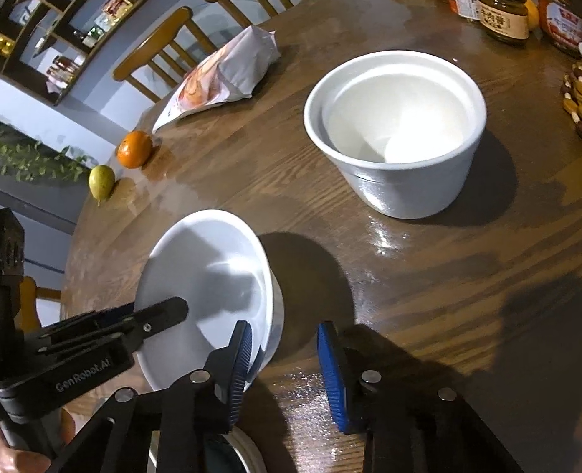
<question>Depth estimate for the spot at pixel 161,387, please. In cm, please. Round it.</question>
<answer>12 cm</answer>
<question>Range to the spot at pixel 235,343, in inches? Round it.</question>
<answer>4 in</answer>
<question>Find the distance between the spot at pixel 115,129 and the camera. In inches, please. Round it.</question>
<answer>43 in</answer>
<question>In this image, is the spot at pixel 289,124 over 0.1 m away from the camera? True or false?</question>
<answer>true</answer>
